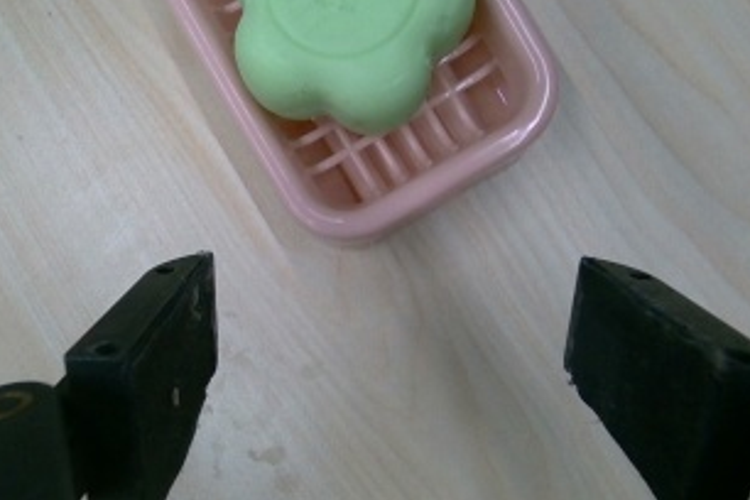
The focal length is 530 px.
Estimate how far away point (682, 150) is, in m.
0.17
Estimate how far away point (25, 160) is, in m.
0.19
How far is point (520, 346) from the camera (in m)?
0.17
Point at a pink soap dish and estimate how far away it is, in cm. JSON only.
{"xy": [356, 182], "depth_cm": 16.2}
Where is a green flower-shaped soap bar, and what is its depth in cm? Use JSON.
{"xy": [356, 18], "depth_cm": 12.9}
